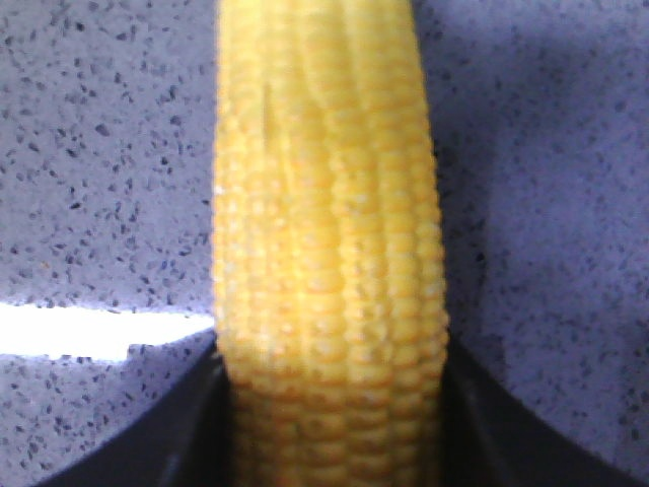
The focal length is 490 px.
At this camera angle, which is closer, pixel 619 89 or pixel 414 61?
pixel 414 61

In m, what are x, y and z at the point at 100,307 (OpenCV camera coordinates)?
(-0.061, 0.020, 0.135)

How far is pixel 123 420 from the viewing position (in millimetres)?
135

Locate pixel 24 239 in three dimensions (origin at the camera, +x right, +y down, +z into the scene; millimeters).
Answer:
(-81, 2, 134)

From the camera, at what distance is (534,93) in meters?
0.139

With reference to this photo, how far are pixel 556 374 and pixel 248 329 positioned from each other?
0.312 ft

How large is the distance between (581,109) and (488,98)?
26mm

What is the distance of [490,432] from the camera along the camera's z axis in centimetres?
7.4

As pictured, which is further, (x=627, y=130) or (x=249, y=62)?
(x=627, y=130)

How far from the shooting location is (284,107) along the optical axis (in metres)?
0.086

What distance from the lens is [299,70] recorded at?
86 mm

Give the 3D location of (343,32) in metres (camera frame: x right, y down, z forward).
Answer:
(0.003, -0.035, 0.088)

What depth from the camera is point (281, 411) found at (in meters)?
0.087

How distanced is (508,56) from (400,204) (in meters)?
0.078

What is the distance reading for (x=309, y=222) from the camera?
0.084 metres

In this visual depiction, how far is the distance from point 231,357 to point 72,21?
0.104m

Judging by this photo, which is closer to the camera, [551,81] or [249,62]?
[249,62]

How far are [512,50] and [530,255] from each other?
0.057 metres

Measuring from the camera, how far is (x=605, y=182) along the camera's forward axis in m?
0.140

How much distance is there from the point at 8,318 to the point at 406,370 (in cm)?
10.9

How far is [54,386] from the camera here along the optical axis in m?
0.134
